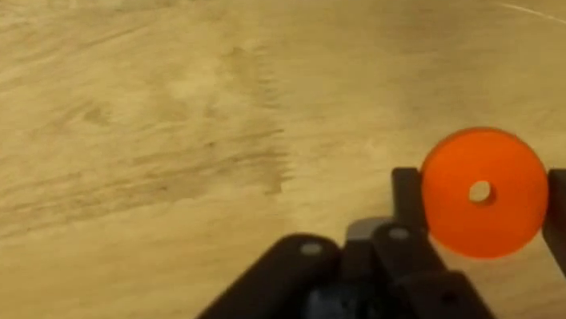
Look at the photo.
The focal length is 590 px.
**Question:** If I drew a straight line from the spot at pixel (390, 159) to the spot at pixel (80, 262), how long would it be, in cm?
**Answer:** Roughly 12.4 centimetres in a straight line.

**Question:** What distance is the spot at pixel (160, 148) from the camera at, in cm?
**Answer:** Close to 23.1 centimetres.

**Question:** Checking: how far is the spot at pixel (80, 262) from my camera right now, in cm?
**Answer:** About 23.8 centimetres.

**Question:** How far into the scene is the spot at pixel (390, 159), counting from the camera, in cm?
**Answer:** Somewhere near 23.2 centimetres.

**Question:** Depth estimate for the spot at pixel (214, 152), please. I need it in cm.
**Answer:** Somewhere near 23.1 centimetres.

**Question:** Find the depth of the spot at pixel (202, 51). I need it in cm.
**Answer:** Somewhere near 22.5 centimetres.

